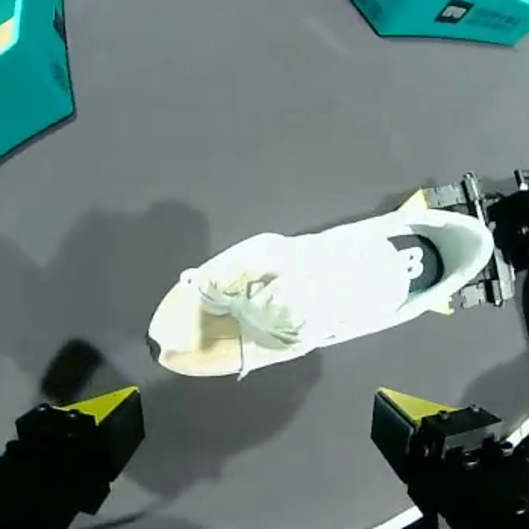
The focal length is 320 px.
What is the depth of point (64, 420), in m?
0.07
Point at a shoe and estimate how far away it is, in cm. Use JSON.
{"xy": [275, 299], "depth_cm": 22.0}
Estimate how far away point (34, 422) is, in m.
0.06
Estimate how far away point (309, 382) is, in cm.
30.8
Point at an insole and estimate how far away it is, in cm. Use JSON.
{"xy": [429, 264], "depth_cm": 27.9}
